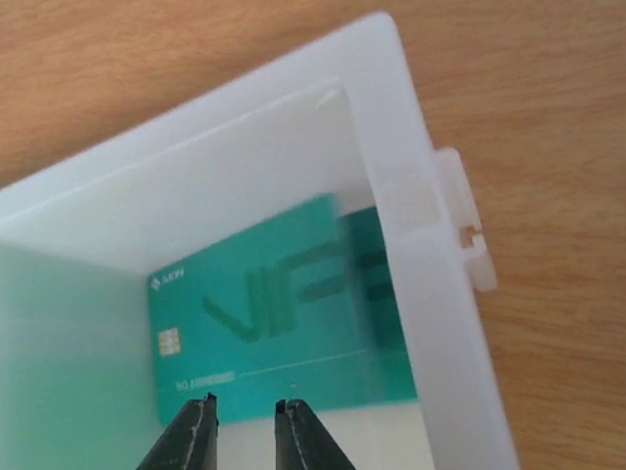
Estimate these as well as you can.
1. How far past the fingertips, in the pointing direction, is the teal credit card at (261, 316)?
Looks like 5.7 centimeters.
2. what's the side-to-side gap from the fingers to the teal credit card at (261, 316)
Estimate: 0.5 centimeters right.
